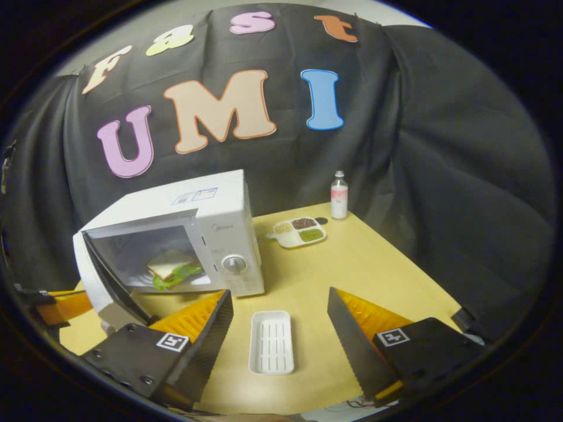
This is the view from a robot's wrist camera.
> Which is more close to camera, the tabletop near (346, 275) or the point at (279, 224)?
the tabletop near (346, 275)
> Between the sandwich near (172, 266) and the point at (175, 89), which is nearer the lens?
the sandwich near (172, 266)
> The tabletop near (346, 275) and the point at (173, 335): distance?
43.3 centimeters
